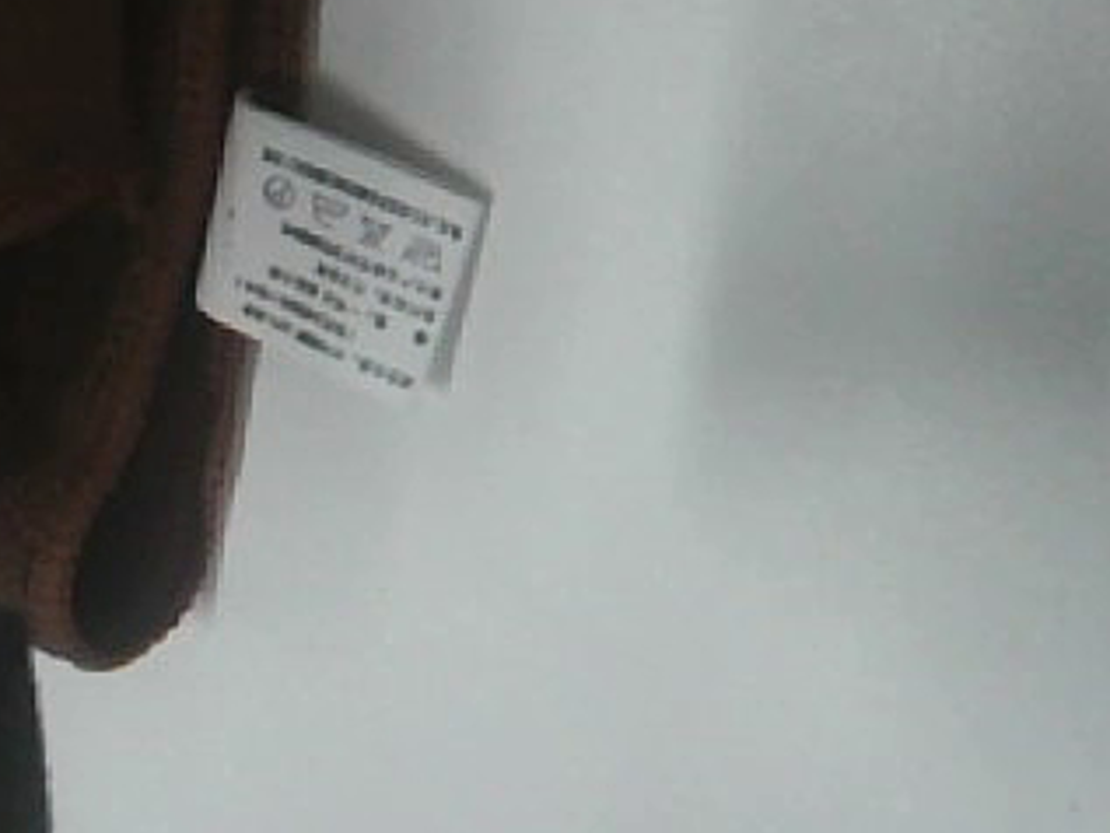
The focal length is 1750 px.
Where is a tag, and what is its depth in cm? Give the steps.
Pixel: (348, 243)
Opposite edges: (218, 206), (455, 308)
Size in pixels = √((455 − 218)² + (308 − 206)²) = 258 px
Physical size ≈ 3.0 cm
Distance from the camera = focal length × physical size / size in pixels = 1750 × 3.0 / 258 = 20.3 cm
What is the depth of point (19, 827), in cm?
11.6
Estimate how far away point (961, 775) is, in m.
0.174
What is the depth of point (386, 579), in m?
0.202
